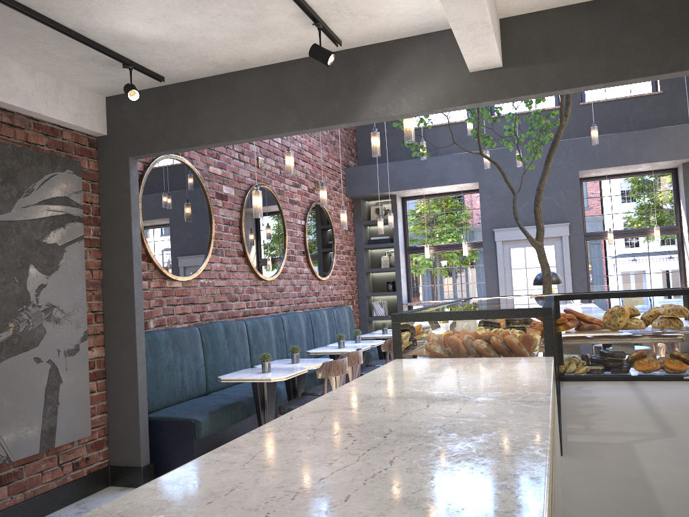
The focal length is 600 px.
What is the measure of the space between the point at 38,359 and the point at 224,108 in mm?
2139

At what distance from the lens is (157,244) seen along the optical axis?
208 inches

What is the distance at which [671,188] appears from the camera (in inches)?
367

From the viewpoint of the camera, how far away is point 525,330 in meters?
1.85

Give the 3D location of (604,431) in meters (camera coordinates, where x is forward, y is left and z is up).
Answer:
(2.06, -0.90, -0.58)

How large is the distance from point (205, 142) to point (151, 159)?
1.19 metres

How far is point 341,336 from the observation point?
6.62m

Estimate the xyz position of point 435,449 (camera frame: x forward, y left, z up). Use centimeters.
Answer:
(86, -13, -27)

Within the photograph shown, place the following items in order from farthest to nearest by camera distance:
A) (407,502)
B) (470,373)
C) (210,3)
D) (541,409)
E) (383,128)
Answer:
(383,128) > (210,3) > (470,373) > (541,409) > (407,502)

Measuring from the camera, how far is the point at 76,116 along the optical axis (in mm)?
4362

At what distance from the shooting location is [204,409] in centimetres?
482

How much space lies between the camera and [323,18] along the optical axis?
11.6ft

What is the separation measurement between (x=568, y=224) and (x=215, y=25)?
22.8 feet

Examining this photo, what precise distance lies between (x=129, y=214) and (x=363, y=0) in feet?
7.88

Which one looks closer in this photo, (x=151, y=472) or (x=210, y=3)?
(x=210, y=3)

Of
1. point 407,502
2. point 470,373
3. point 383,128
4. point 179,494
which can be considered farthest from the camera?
point 383,128

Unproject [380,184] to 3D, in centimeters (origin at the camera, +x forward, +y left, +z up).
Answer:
(1010, -61, 135)

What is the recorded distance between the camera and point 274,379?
180 inches

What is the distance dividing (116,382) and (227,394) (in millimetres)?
1194

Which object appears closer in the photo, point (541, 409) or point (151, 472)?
point (541, 409)

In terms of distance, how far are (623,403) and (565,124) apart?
9.52 feet

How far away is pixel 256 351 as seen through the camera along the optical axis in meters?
6.51

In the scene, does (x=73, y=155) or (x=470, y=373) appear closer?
(x=470, y=373)
